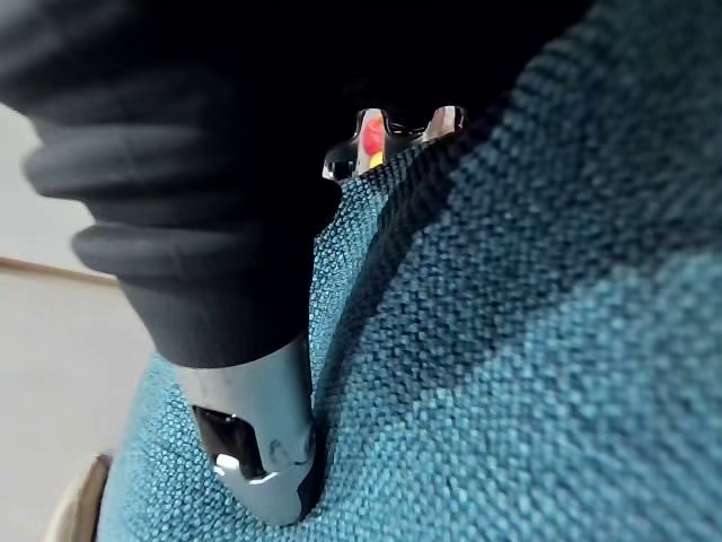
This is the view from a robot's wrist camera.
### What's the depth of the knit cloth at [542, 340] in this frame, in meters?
Approximately 0.055 meters

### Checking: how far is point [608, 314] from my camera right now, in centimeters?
Approximately 4.8 centimeters

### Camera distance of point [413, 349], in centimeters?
Approximately 7.0 centimeters

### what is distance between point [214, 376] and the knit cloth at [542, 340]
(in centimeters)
Approximately 5.8 centimeters

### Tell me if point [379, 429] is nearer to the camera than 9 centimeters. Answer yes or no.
Yes

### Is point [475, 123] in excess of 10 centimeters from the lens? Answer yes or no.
No

